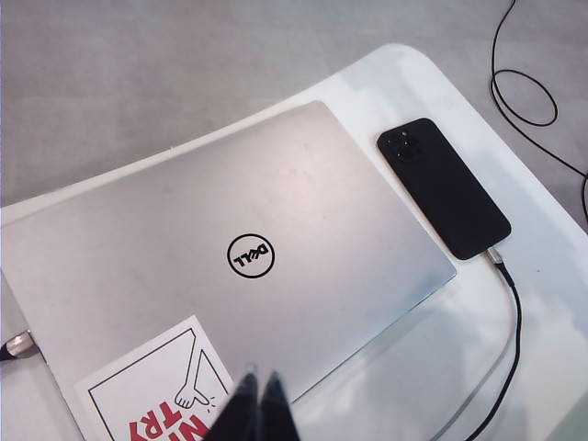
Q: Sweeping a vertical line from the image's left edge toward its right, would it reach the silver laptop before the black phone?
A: yes
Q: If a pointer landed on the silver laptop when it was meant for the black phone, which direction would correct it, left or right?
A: right
